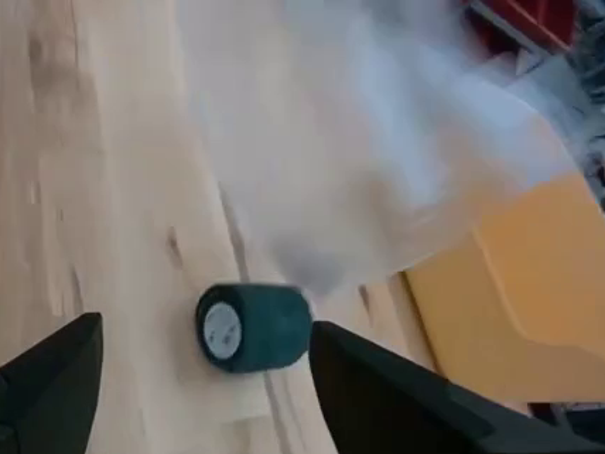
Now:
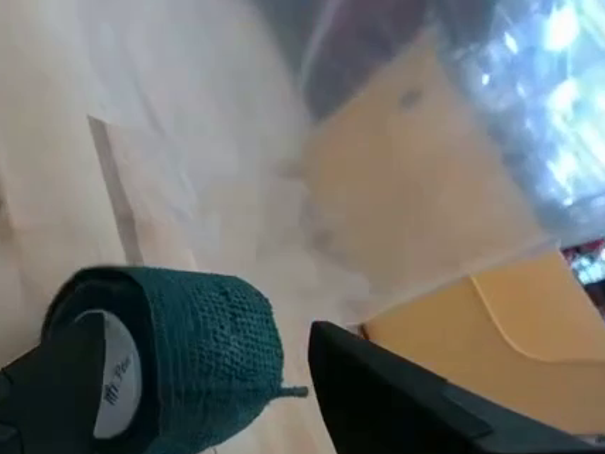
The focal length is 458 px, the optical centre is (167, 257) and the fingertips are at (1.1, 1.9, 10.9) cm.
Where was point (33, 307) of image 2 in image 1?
[192, 297]
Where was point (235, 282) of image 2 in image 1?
[291, 292]
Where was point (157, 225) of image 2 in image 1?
[255, 250]
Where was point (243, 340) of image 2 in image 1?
[293, 320]
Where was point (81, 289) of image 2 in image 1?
[216, 294]
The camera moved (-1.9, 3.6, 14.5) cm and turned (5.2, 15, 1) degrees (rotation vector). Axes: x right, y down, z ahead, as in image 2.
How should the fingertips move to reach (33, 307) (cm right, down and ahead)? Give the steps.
Same point in image 1: (192, 297)
Lens distortion: small, but the point shifts too little to triangulate reliably
Depth by eye ~ 13.5 cm
Right of the camera = (x - centre x) * depth / focal length = (33 - 167) * 13.5 / 458 = -3.9 cm
Down from the camera = (y - centre y) * depth / focal length = (307 - 257) * 13.5 / 458 = 1.5 cm
From the fingertips = (right, down, depth) - fingertips = (-3.9, 1.5, 13.5) - (1.1, 1.9, 10.9) = (-5.0, -0.4, 2.6) cm
Between the fingers? no
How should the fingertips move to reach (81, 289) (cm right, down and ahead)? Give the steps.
Same point in image 1: (216, 294)
Lens distortion: small
Without the rotation = (216, 294) rotated by (-5.2, -15, -1) degrees = (96, 337)
Shift in y = 337 - 289 = 48 px
Pixels from centre = 337 - 257 = 80 px
Depth = (focal length * move down - pixels from centre * move ahead) / shift = (458 * 3.6 - 80 * 14.5) / 48 = (1648.8 - 1160) / 48 = 488.8 / 48 = 10.2 cm
Right of the camera = (x - centre x) * depth / focal length = (81 - 167) * 10.2 / 458 = -1.9 cm
Down from the camera = (y - centre y) * depth / focal length = (289 - 257) * 10.2 / 458 = 0.7 cm
From the fingertips = (right, down, depth) - fingertips = (-1.9, 0.7, 10.2) - (1.1, 1.9, 10.9) = (-3.0, -1.2, -0.7) cm
Between the fingers? maybe
